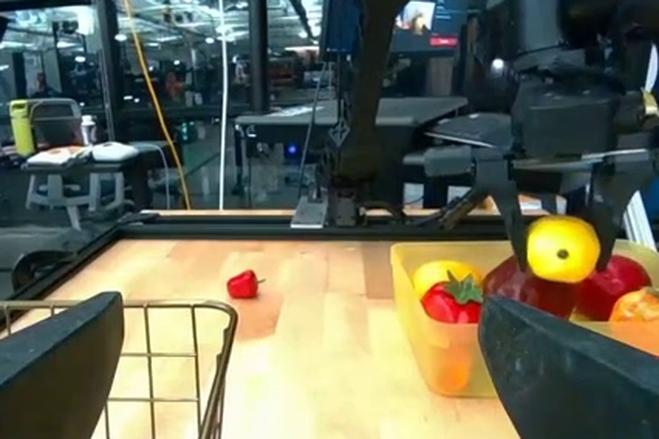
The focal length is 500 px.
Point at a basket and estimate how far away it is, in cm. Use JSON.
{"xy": [155, 438], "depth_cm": 34.3}
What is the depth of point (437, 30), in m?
1.404
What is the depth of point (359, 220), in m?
0.772
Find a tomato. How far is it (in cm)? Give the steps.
Position in the image: (622, 277)
Edges: (581, 311), (639, 265)
Span in pixels = √((639 − 581)² + (311 − 265)²) = 74 px
Real span ≈ 5.8 cm
Distance from the camera = focal length × real span / span in pixels = 500 × 5.8 / 74 = 39.2 cm
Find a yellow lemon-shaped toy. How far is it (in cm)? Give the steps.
Position in the image: (563, 243)
Edges: (563, 217), (563, 282)
Span in pixels = 282 − 217 = 65 px
Real span ≈ 4.7 cm
Distance from the camera = focal length × real span / span in pixels = 500 × 4.7 / 65 = 36.2 cm
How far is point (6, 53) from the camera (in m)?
3.403
